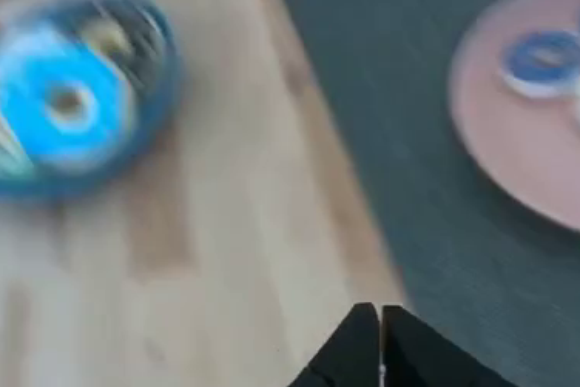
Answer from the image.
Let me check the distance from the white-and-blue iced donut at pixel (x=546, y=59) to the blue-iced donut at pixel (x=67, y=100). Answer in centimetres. It's about 31.5 centimetres.
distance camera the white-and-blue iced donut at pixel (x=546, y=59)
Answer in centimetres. Approximately 30.6 centimetres.
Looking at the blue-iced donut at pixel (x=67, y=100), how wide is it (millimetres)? It measures about 83 millimetres.
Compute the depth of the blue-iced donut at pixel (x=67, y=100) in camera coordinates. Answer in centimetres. The depth is 33.9 centimetres.
